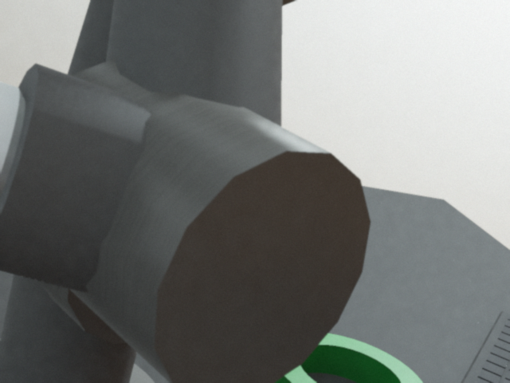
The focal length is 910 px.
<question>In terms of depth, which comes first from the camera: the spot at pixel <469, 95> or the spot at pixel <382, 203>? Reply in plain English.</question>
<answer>In the comparison between the spot at pixel <469, 95> and the spot at pixel <382, 203>, the closer to the camera is the spot at pixel <382, 203>.</answer>
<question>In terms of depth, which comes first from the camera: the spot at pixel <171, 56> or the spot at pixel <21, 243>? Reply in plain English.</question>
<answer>Between the spot at pixel <171, 56> and the spot at pixel <21, 243>, the lens is nearest to the spot at pixel <21, 243>.</answer>
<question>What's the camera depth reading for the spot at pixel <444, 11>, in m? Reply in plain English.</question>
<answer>In camera coordinates, the spot at pixel <444, 11> has a depth of 3.17 m.</answer>
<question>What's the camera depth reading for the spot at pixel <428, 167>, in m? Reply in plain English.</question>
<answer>The spot at pixel <428, 167> appears at a camera distance of 3.29 m.</answer>
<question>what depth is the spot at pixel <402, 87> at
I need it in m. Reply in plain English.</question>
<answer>Judging by eye, the spot at pixel <402, 87> is 3.27 m from the camera.</answer>
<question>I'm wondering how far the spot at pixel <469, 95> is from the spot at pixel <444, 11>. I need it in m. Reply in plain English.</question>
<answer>The 3D distance between the spot at pixel <444, 11> and the spot at pixel <469, 95> comes to 0.30 m.</answer>
